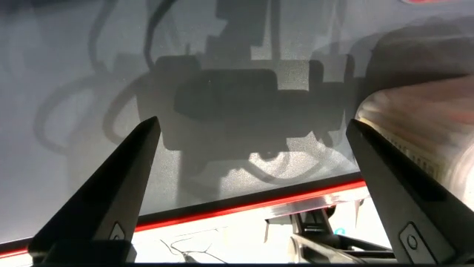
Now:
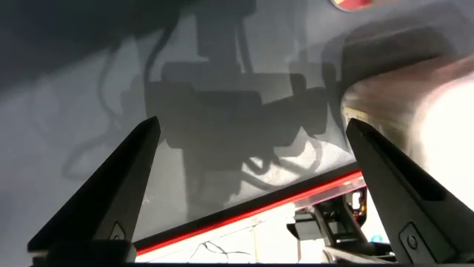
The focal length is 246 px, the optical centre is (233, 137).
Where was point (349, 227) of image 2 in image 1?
[318, 218]
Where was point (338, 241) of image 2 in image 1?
[305, 229]
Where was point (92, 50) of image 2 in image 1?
out of view
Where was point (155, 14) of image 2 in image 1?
out of view
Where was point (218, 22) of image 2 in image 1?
out of view
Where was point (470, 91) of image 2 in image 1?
out of view
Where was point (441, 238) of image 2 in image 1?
on the gripper
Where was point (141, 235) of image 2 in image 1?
hidden
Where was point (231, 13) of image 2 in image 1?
out of view
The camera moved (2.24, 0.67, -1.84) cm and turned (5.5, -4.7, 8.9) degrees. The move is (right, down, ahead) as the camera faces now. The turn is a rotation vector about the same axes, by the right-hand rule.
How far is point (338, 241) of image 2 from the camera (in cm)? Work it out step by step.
In image 1: (305, 229)
Lens distortion: small
Corrected for the turn = (305, 229) rotated by (-5.5, 4.7, -8.9) degrees = (347, 245)
Disparity in x = 347 - 338 = 9 px, too small to triangulate
Depth by eye ~ 78.9 cm
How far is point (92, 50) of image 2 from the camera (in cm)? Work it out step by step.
In image 1: out of view, so can't triangulate
Depth by eye ~ 15.9 cm
